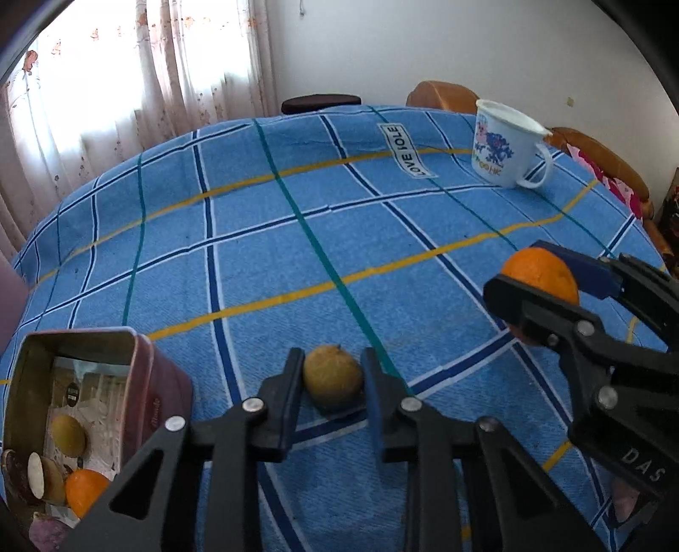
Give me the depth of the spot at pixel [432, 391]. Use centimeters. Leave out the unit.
11.4
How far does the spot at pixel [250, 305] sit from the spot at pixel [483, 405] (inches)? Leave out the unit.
5.6
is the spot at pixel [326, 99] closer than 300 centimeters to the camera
yes
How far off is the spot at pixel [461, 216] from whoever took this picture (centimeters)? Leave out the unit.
20.5
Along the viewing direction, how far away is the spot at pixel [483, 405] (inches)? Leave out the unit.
4.2
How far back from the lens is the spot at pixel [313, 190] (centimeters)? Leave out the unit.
23.2
